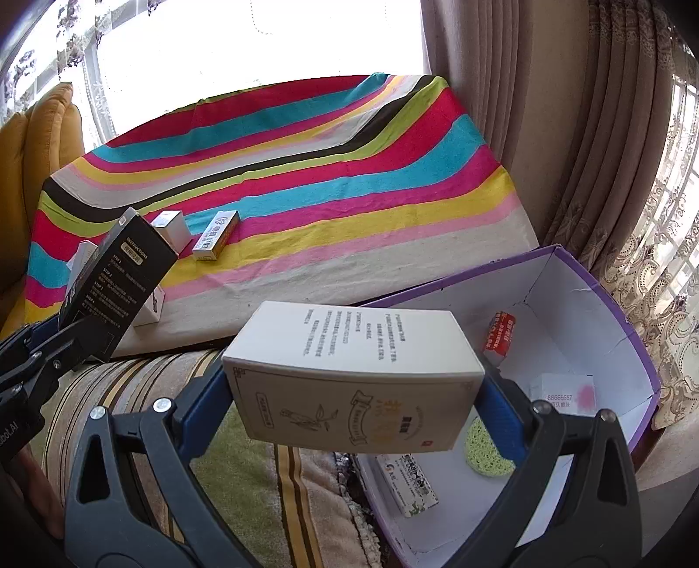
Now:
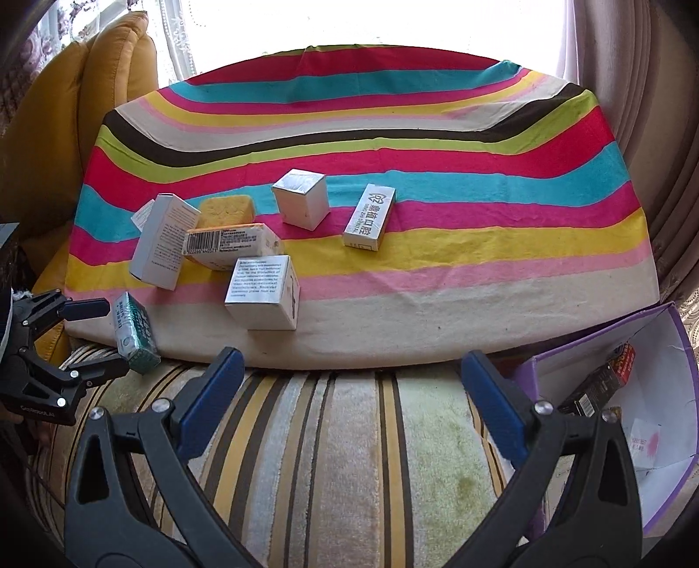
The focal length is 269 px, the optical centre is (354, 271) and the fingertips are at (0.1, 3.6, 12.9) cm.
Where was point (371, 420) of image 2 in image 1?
[187, 371]
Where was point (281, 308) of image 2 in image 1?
[146, 307]
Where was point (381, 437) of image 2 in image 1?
[189, 379]
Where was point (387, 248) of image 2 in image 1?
[224, 256]
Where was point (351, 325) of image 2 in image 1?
[191, 313]
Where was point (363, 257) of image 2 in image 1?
[207, 265]
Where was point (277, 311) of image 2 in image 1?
[144, 309]
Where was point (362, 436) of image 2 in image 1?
[176, 379]
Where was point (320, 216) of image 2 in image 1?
[184, 242]
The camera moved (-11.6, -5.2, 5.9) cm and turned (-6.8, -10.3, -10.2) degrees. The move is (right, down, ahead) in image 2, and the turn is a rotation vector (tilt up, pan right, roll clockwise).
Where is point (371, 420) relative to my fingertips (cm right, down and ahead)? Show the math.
Same point in image 1: (187, 371)
Lens distortion: too large to triangulate
Depth ≈ 13.7 cm
Right of the camera ≈ 1.0 cm
Down from the camera ≈ 8.6 cm
From the fingertips = (right, down, depth) − fingertips = (1.0, 8.6, 13.7) − (0.1, 3.6, 12.9) = (0.9, 5.0, 0.8) cm
Between the fingers? no
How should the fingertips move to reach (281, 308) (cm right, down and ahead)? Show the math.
Same point in image 1: (146, 307)
Lens distortion: too large to triangulate
Depth ≈ 16.3 cm
Right of the camera ≈ -4.6 cm
Down from the camera ≈ 2.3 cm
From the fingertips = (right, down, depth) − fingertips = (-4.6, 2.3, 16.3) − (0.1, 3.6, 12.9) = (-4.7, -1.3, 3.4) cm
Between the fingers? no
